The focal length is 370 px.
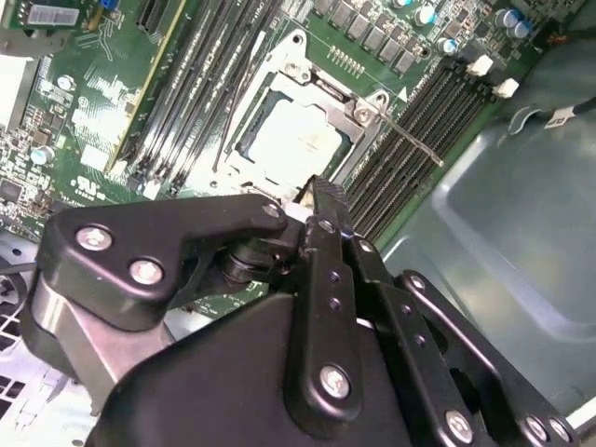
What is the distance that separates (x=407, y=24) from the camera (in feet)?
0.631

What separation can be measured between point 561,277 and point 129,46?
0.226 m

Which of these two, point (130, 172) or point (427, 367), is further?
point (130, 172)

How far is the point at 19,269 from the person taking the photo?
0.226 meters

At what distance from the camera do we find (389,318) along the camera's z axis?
0.303 ft

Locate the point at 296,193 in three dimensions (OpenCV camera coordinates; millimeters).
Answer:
(0, -17, 224)

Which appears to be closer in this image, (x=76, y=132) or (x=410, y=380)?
(x=410, y=380)

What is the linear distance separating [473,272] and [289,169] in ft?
0.370

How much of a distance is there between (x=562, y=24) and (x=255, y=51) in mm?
166

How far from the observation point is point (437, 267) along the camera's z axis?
0.203 meters

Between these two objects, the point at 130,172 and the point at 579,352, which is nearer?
the point at 579,352

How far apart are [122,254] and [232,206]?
0.041 meters

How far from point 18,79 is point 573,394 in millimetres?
272

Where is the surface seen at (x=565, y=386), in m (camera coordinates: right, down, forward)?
(0.088, 0.054, 0.120)

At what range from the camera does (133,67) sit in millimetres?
194

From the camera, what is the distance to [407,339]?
0.280 feet

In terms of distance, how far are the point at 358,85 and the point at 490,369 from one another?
0.519 ft

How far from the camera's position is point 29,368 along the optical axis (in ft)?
0.773

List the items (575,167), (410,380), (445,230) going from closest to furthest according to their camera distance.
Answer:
(410,380) < (575,167) < (445,230)

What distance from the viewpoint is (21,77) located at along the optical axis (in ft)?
0.608

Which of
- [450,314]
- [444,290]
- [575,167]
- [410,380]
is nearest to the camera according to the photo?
[410,380]

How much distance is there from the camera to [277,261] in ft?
0.381

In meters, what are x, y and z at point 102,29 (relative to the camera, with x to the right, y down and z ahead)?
(-0.098, -0.097, 0.185)
